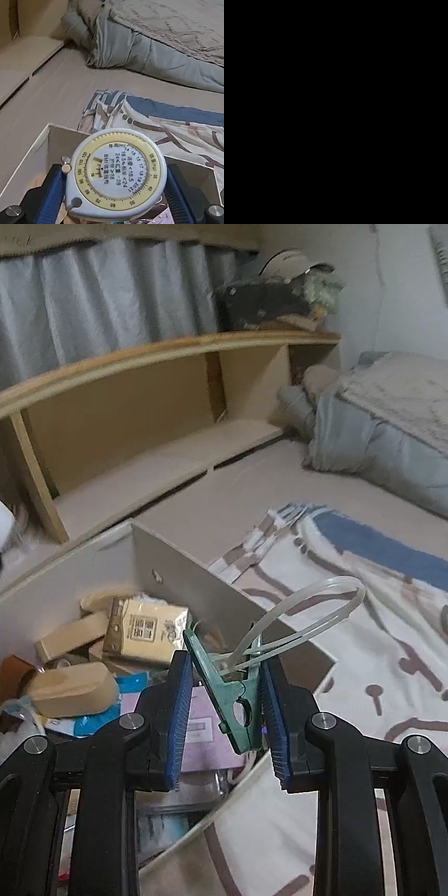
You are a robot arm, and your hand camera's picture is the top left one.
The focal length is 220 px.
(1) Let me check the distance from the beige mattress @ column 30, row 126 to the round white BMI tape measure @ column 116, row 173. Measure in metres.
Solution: 0.421m.
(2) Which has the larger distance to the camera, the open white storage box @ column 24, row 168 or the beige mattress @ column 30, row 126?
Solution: The beige mattress.
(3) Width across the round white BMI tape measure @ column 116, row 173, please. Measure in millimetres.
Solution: 53mm.
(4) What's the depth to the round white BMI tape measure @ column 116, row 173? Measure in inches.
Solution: 4.2in.
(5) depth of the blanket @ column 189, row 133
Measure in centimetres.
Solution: 50.1cm.
